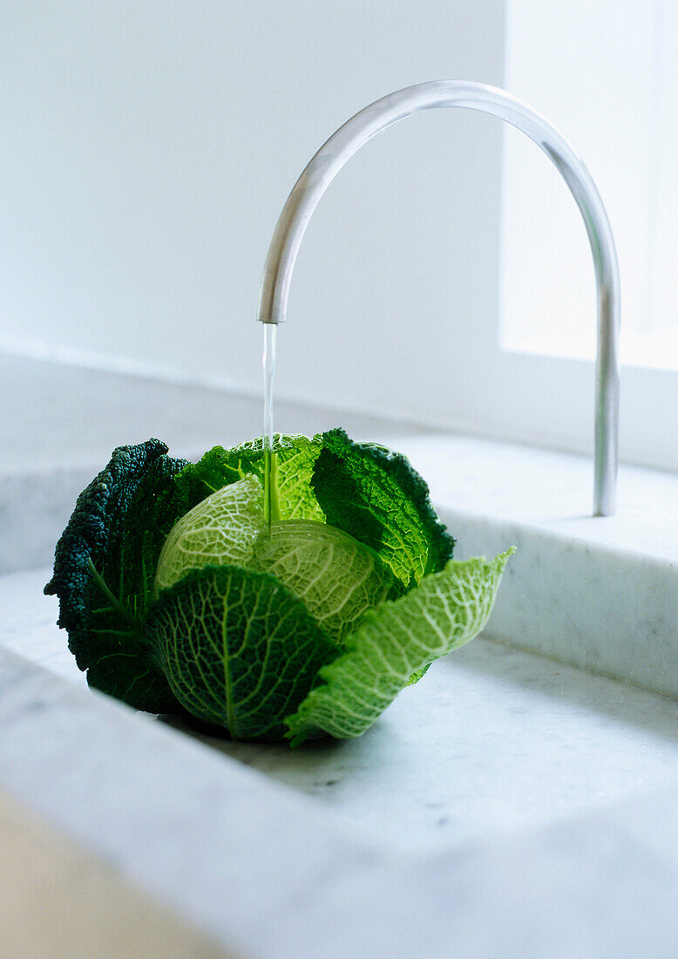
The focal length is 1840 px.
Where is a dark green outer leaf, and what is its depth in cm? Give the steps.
Pixel: (116, 572)
Endpoints: (108, 692), (127, 447)
Span in the image = √((127 - 108)² + (692 - 447)²) = 246 px
Physical span ≈ 15.3 cm
Depth = focal length · physical span / span in the image = 1840 · 15.3 / 246 = 114.4 cm
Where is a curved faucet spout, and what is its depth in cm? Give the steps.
Pixel: (572, 180)
Endpoints: (338, 130), (619, 363)
Span in the image = √((619 - 338)² + (363 - 130)²) = 365 px
Physical span ≈ 24.7 cm
Depth = focal length · physical span / span in the image = 1840 · 24.7 / 365 = 124.5 cm
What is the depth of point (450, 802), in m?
1.06
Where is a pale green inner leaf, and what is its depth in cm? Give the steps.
Pixel: (399, 648)
Endpoints: (292, 739), (512, 549)
Span in the image = √((512 - 292)² + (739 - 549)²) = 291 px
Physical span ≈ 16.4 cm
Depth = focal length · physical span / span in the image = 1840 · 16.4 / 291 = 103.7 cm
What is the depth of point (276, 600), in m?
1.03
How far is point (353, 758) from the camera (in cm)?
111.5
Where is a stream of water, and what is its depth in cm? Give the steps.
Pixel: (269, 423)
Endpoints: (267, 323), (269, 525)
Span in the image = √((269 - 267)² + (525 - 323)²) = 202 px
Physical span ≈ 12.7 cm
Depth = focal length · physical span / span in the image = 1840 · 12.7 / 202 = 115.7 cm
